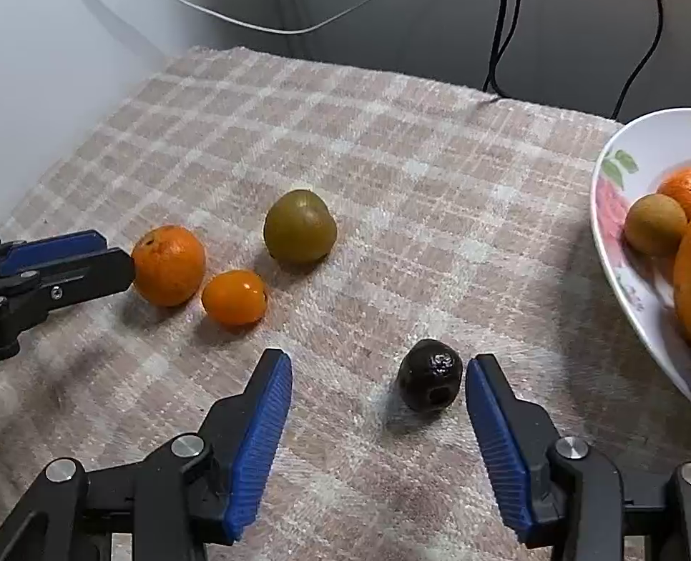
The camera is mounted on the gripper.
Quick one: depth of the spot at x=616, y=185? 155 millimetres
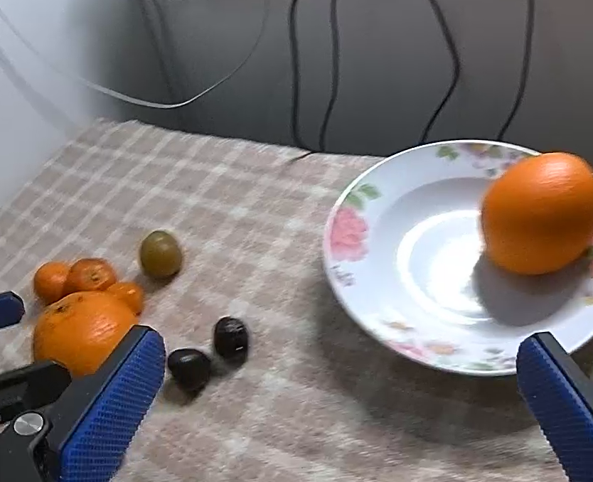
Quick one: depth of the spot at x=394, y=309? 226 millimetres
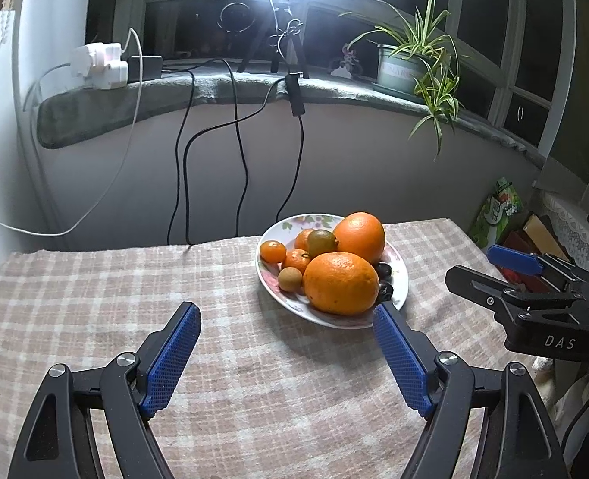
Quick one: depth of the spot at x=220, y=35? 839 millimetres
